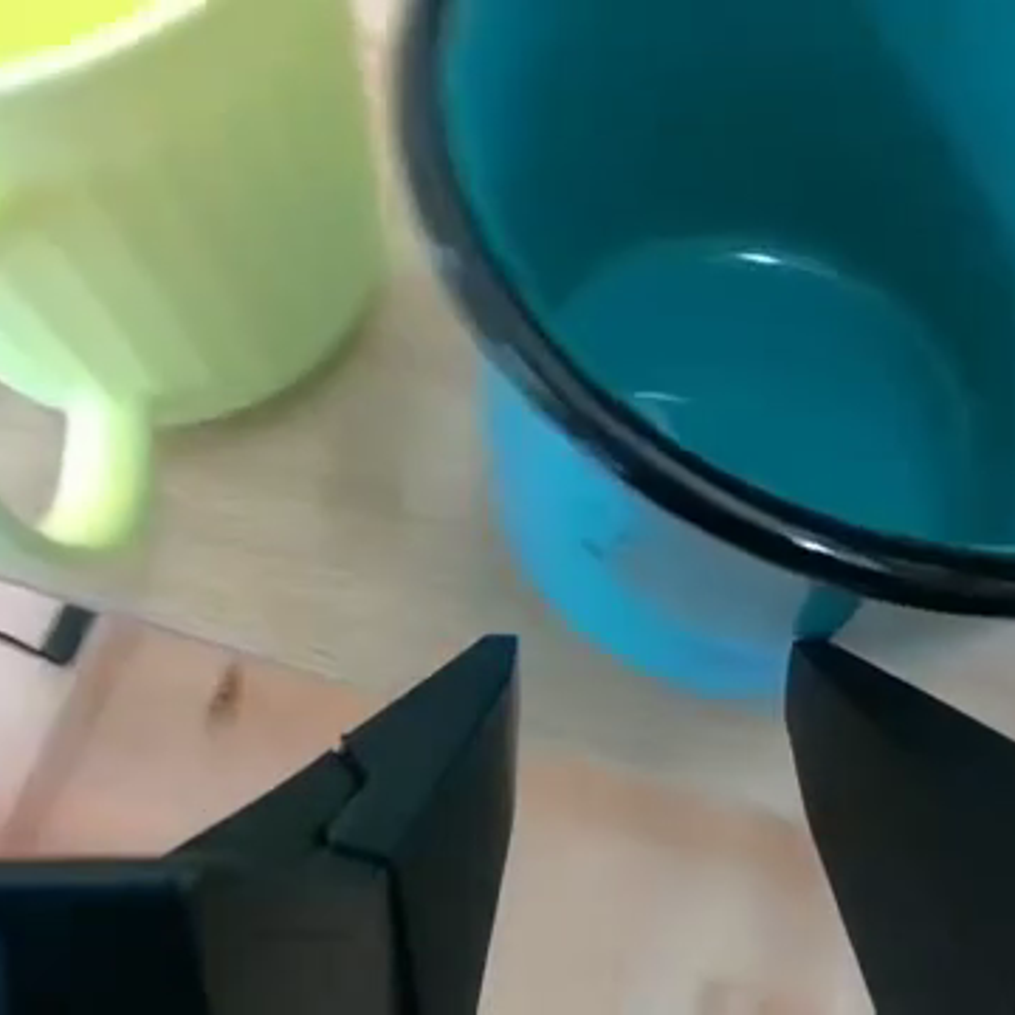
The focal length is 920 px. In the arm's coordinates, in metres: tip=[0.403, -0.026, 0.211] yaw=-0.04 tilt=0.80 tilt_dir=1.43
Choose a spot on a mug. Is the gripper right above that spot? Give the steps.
Mug: at (80, 164)
Going straight down, the gripper lands at: (658, 674)
Error right in the picture ≈ -0.068 m
Error up in the picture ≈ 0.047 m
Picture right, in the arm's axes = (cos(yaw), sin(yaw)) = (cos(-0.04), sin(-0.04)) = (0.999, -0.040)
Picture up, in the arm's axes = (-sin(yaw), cos(yaw)) = (0.040, 0.999)
Move = error right × picture right + error up × picture up = -0.068 × (0.999, -0.040) + 0.047 × (0.040, 0.999) = (-0.066, 0.050) m
Target = tip + move = (0.403, -0.026) + (-0.066, 0.050) = (0.337, 0.024) m
Distance to move = √((-0.066)² + 0.050²) = 0.083 m
Lined up (within 0.02 m)? 0.083 ≥ 0.02, so no
